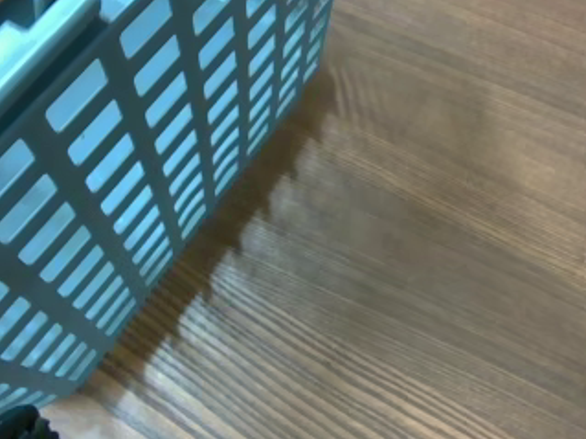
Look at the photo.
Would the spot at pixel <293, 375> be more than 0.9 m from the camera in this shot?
No
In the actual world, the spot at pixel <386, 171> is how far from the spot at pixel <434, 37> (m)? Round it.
The distance separating the spot at pixel <386, 171> and the spot at pixel <434, 37> is roughly 0.15 m.
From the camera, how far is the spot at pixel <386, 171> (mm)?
The spot at pixel <386, 171> has a depth from the camera of 459 mm.
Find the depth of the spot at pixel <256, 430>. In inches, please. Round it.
The spot at pixel <256, 430> sits 15 in from the camera.
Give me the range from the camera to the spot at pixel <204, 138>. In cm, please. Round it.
The spot at pixel <204, 138> sits 32 cm from the camera.
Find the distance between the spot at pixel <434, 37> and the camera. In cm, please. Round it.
The camera sees the spot at pixel <434, 37> at a depth of 52 cm.
